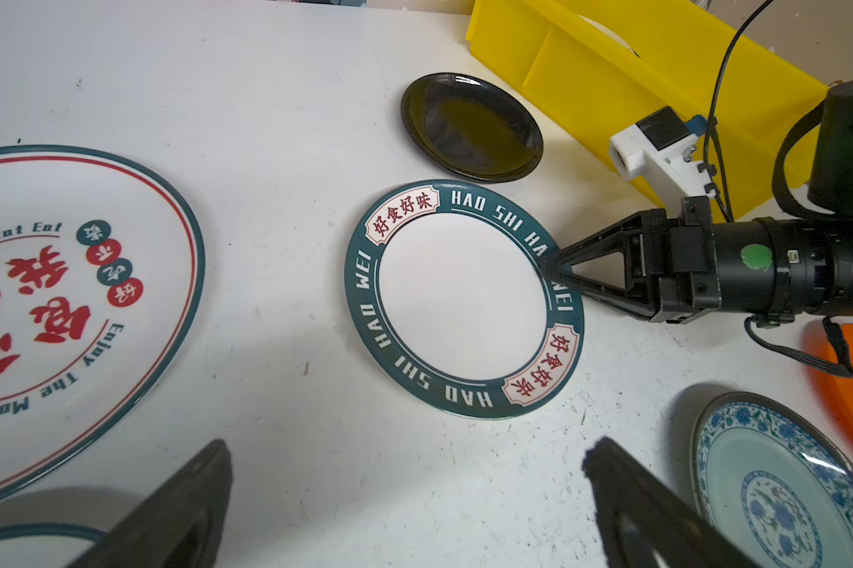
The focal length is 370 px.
What's the camera's distance to the red-lettered plate seen at [48, 268]? Use a full sentence.
Answer:
The depth of the red-lettered plate seen at [48, 268] is 217 millimetres.
From what the wrist cam shows, up or down to be dead-on the round glossy black plate seen at [470, 126]? Use a full sentence.
Answer:
For the jaws to point directly at the round glossy black plate seen at [470, 126], the camera frame direction is up.
What is the remaining forward travel for the fingers to reach the round glossy black plate seen at [470, 126]? Use a full sentence.
Answer:
Depth-wise, along the approach, the round glossy black plate seen at [470, 126] lies in front of the fingers by 333 millimetres.
How far the fingers are from the lettered green-rimmed plate seen at [470, 329]? Use a full sentence.
Answer:
The gap from the gripper tips to the lettered green-rimmed plate seen at [470, 329] is around 177 millimetres.
Left or right: where is the red-lettered plate seen at [48, 268] relative to the jaws? Use a full sentence.
Answer:
For alignment with the red-lettered plate seen at [48, 268], the direction of travel is left.
